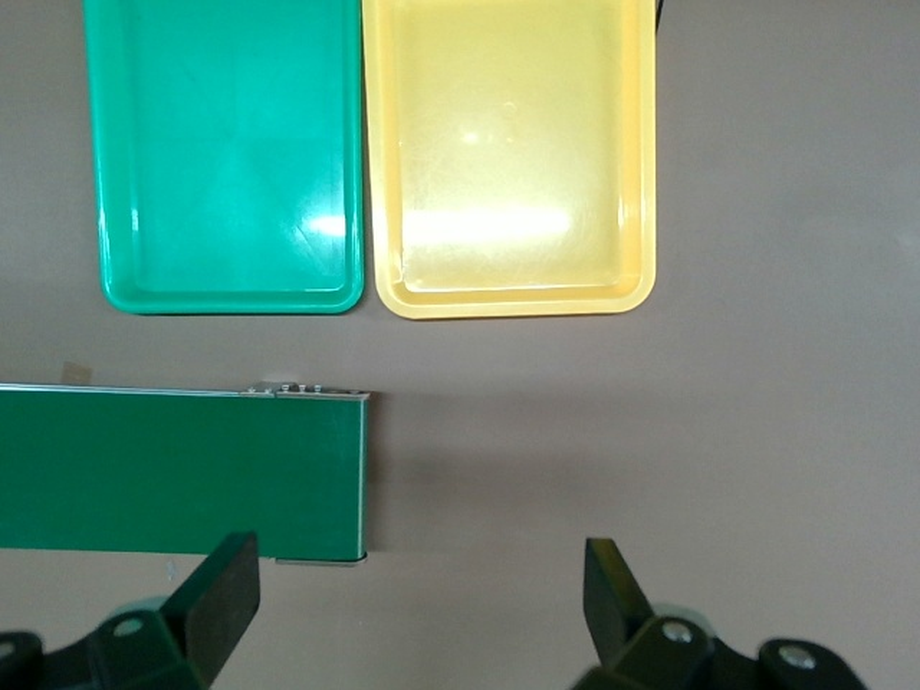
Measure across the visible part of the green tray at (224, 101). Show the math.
Physical size ≈ 25.0 cm
Opposite edges: (96, 158), (360, 154)
Size in the image = sqrt((360 - 96)^2 + (158 - 154)^2) = 264 px
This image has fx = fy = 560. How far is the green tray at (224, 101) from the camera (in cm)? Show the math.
Distance = focal length * physical size / size in the image = 560 * 25.0 / 264 = 53.0 cm
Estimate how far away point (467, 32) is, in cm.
53.0
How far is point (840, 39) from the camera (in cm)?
52.8
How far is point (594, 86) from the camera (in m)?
0.533
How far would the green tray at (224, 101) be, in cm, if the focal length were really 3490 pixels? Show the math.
Distance = focal length * physical size / size in the image = 3490 * 25.0 / 264 = 330.5 cm
